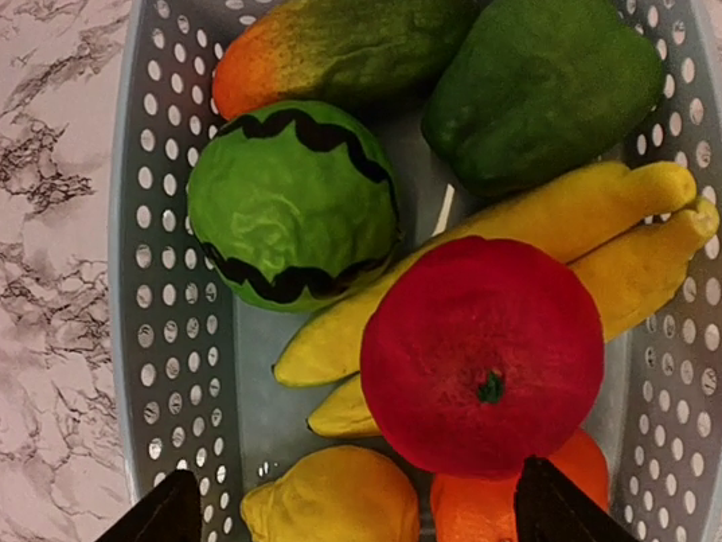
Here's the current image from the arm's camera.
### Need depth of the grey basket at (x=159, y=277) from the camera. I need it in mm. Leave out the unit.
168

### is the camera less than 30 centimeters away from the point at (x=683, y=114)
Yes

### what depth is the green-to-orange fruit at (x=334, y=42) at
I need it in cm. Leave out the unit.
16.2

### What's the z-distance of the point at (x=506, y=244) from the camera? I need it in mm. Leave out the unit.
121

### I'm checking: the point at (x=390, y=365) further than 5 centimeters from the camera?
Yes

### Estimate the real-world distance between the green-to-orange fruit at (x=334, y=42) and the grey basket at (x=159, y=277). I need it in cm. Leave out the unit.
11.2

